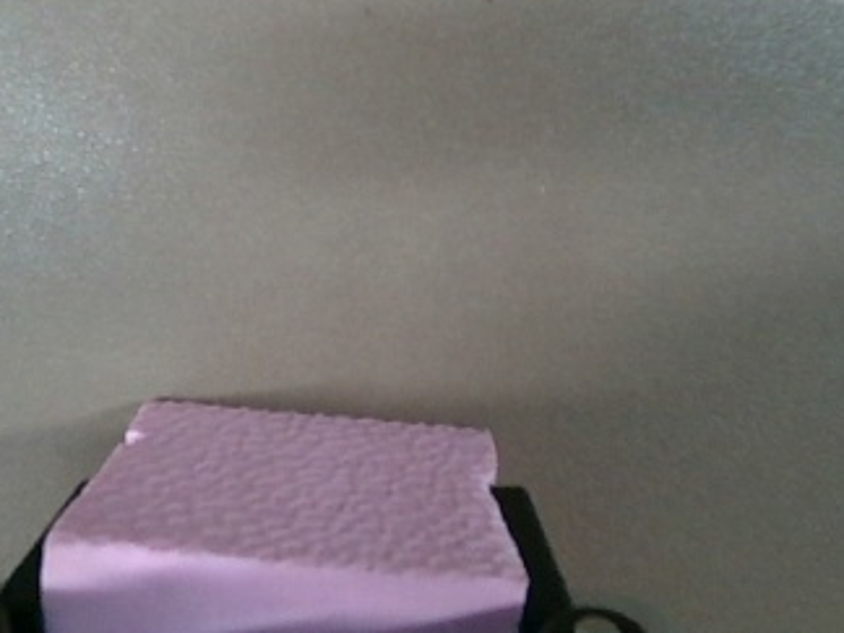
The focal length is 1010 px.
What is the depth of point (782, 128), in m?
0.170
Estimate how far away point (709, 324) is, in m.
0.173
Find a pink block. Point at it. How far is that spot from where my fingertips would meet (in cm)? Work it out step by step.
Where the fingertips would meet: pixel (301, 564), depth ≈ 16.4 cm
Pink block: pixel (285, 595), depth ≈ 11.4 cm
Forward = object depth - fingertip depth = 11.4 - 16.4 = -5.0 cm
Right of the fingertips ≈ 0.1 cm
Down from the fingertips ≈ -1.6 cm
Distance = √(forward² + right² + down²) = √((-5.0)² + 0.1² + (-1.6)²) = 5.3 cm
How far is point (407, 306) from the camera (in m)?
0.173
